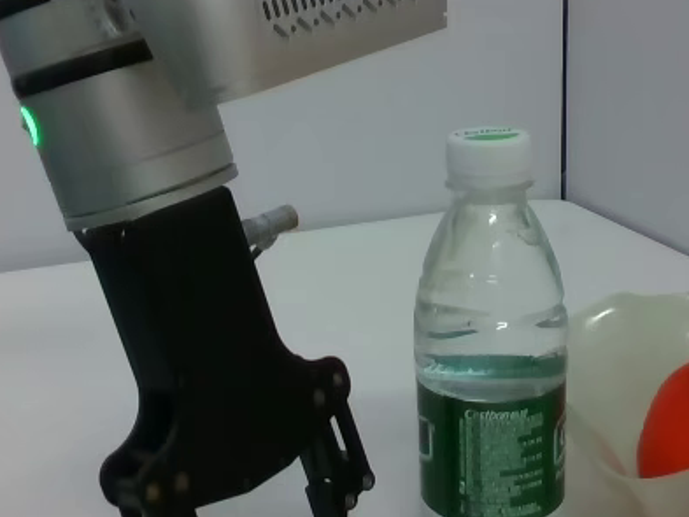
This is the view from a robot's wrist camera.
In this picture, how far from the camera is the bottle @ x=490, y=354?
The depth is 39.2 cm.

From the camera, how far is the plate @ x=679, y=335?
55.2 cm, roughly.

Is the point at x=269, y=120 farther from the camera than the point at x=183, y=60? Reply YES or NO.
YES

what depth is the point at x=297, y=416 at
Close to 34.3 cm.

Find the distance between the point at x=99, y=412 and the camera.
About 59.1 cm from the camera.

